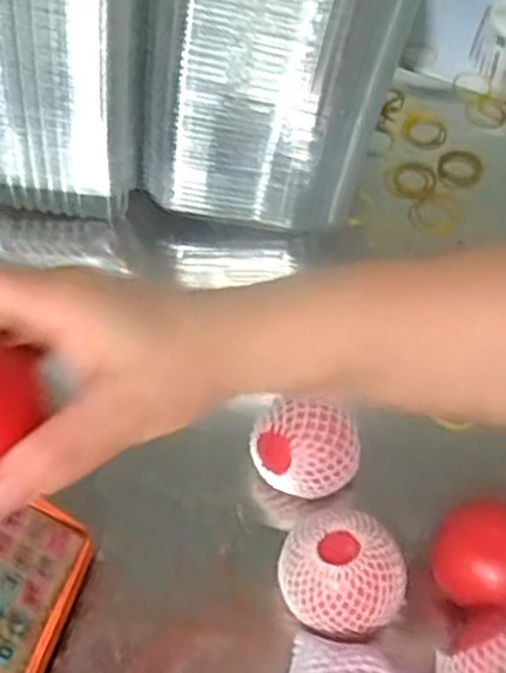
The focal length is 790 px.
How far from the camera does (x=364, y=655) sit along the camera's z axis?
44.7cm

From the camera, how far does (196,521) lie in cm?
54.5

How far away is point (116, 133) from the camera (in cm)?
62.4

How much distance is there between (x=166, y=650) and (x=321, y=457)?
150mm

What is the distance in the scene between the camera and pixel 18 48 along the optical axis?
560mm

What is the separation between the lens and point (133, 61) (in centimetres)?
56.6

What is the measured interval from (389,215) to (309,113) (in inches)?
6.62

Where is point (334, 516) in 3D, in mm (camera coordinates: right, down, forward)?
(49, 108, 488)

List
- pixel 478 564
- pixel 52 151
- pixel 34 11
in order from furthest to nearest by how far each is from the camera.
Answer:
pixel 52 151 > pixel 34 11 > pixel 478 564

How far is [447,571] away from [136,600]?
0.195 metres

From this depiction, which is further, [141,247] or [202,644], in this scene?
[141,247]

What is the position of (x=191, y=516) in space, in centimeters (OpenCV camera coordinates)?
(-4.1, 12.1, 54.7)

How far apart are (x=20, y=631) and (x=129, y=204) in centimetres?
38.4

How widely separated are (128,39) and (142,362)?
33.9 cm

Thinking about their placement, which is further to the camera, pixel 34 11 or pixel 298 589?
pixel 34 11

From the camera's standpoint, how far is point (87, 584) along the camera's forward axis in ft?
1.718

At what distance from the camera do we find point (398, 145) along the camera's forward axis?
0.754 m

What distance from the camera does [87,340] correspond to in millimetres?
299

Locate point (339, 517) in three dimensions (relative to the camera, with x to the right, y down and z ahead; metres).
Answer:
(0.053, 0.109, 0.487)

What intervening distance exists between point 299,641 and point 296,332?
0.763 feet

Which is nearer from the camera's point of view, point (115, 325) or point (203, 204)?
point (115, 325)

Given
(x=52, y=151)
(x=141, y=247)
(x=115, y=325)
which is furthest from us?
(x=141, y=247)

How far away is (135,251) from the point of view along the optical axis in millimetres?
742
